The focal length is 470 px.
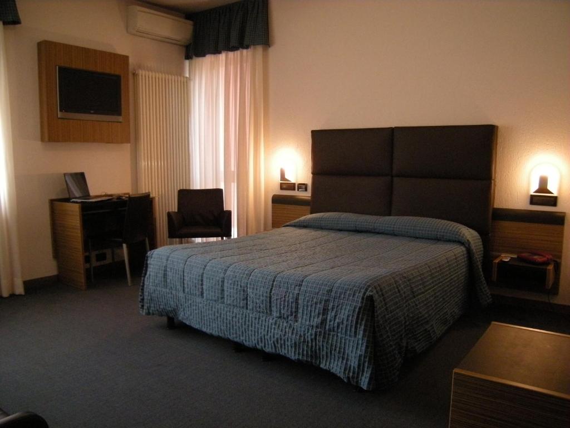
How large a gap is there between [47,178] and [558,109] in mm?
4330

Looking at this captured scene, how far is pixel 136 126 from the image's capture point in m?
5.07

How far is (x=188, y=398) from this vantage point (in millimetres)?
2293

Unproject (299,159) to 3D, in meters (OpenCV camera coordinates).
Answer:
(0.15, -0.56, 4.82)

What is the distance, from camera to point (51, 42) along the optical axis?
13.5 feet

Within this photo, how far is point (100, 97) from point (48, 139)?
0.67 m

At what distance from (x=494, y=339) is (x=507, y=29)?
267cm

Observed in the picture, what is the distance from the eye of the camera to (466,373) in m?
1.63

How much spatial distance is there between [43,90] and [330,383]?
355cm

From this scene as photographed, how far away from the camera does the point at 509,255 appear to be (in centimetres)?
364

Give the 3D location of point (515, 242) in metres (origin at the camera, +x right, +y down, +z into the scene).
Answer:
(1.80, 0.22, 3.65)

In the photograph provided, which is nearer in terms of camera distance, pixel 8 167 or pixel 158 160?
pixel 8 167

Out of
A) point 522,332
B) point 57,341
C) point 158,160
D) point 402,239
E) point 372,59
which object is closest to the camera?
point 522,332

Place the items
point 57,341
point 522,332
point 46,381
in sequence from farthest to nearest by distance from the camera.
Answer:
1. point 57,341
2. point 46,381
3. point 522,332

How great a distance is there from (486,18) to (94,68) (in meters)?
3.51

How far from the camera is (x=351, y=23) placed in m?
4.35

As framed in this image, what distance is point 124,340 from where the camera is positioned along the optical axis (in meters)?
3.01

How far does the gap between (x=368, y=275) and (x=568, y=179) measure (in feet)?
6.68

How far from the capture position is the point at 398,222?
373cm

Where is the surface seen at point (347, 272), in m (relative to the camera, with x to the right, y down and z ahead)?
(0.34, 0.31, 2.52)

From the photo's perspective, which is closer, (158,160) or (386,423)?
(386,423)

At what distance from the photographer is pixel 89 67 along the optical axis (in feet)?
14.6

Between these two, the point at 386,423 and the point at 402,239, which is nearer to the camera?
the point at 386,423
